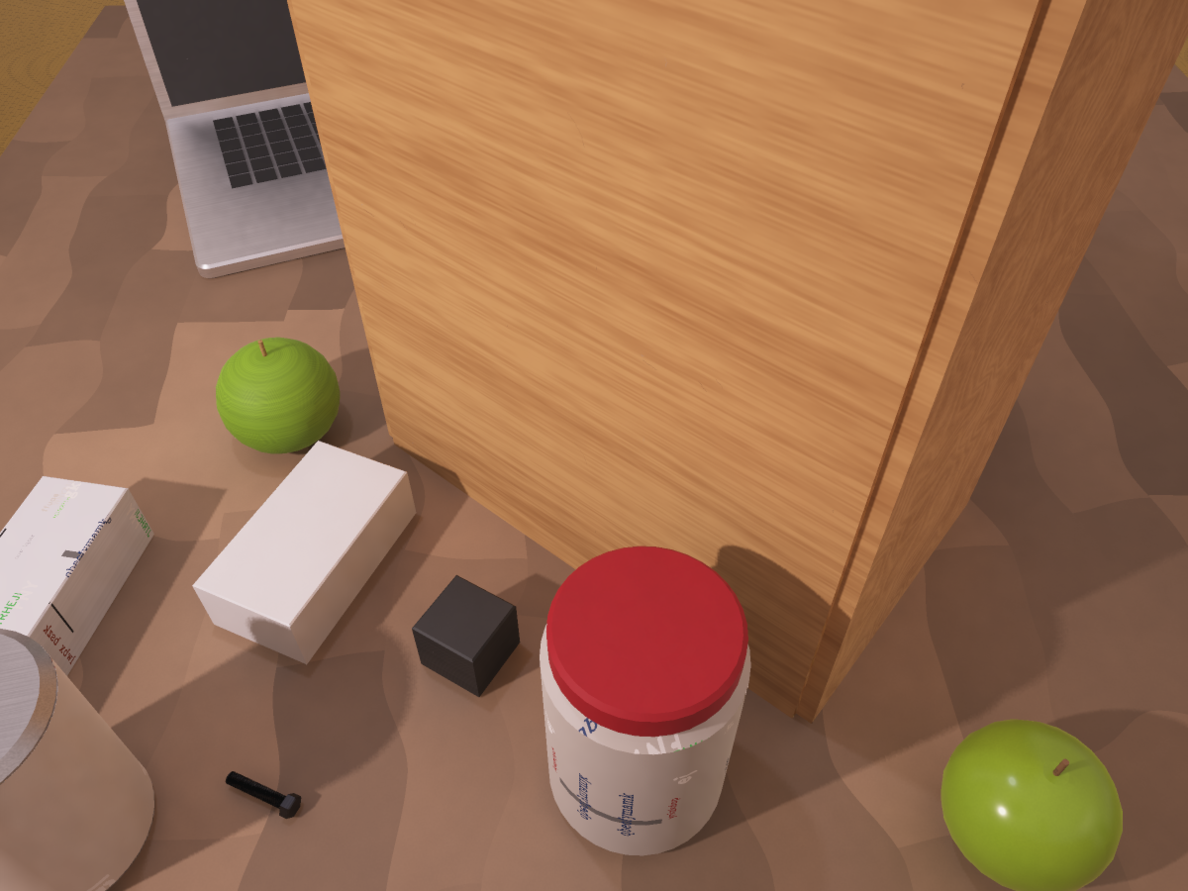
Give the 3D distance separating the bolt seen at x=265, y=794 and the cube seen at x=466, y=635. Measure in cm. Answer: roughly 10.9 cm
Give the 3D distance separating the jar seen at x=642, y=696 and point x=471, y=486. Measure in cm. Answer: roughly 23.4 cm
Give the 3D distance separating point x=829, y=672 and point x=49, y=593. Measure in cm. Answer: roughly 36.0 cm
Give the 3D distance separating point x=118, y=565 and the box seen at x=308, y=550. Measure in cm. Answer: roughly 10.8 cm
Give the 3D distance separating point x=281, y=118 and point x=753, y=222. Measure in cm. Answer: roughly 63.7 cm
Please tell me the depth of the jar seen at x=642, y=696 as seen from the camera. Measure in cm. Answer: roughly 31.3 cm
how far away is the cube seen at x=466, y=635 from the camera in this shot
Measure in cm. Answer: roughly 43.1 cm
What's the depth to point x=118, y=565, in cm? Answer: roughly 48.4 cm
